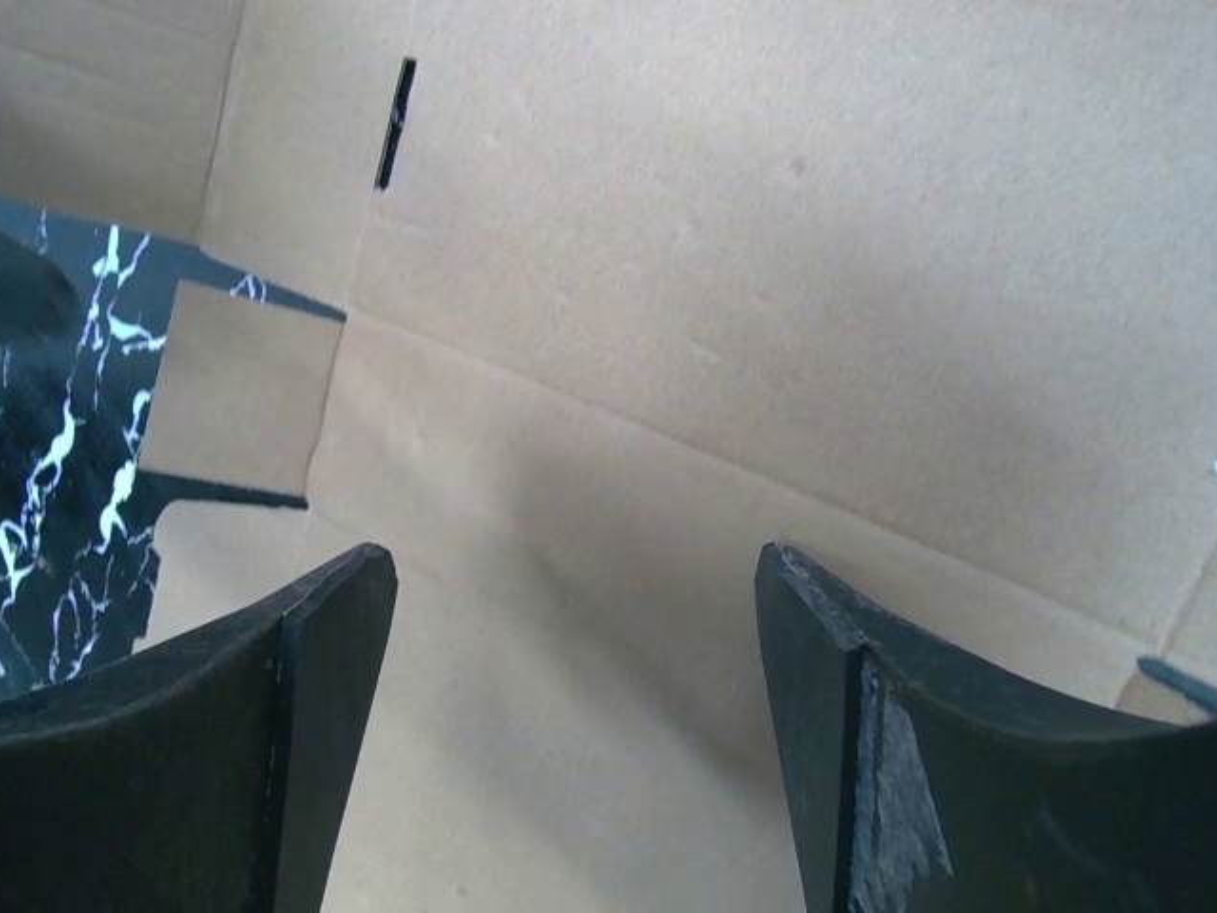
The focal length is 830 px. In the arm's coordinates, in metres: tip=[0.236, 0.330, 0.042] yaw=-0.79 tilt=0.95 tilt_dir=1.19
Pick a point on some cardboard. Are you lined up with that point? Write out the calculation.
Cardboard: at (820, 274)
Where the gripper would land if lowered straight down: (628, 546)
Gap right in the image: about 0.039 m
Gap up in the image: about 0.051 m
Image right, in the arm's axes = (cos(yaw), sin(yaw)) = (cos(-0.79), sin(-0.79)) = (0.704, -0.710)
Image up, in the arm's axes = (-sin(yaw), cos(yaw)) = (0.710, 0.704)
Move = gap right * image right + gap up * image up = 0.039 * (0.704, -0.710) + 0.051 * (0.710, 0.704) = (0.064, 0.008) m
Goal = tip + move = (0.236, 0.330) + (0.064, 0.008) = (0.300, 0.338) m
Length of the move = sqrt(0.064^2 + 0.008^2) = 0.064 m
Lined up (within 0.02 m)? 0.064 >= 0.02, so no
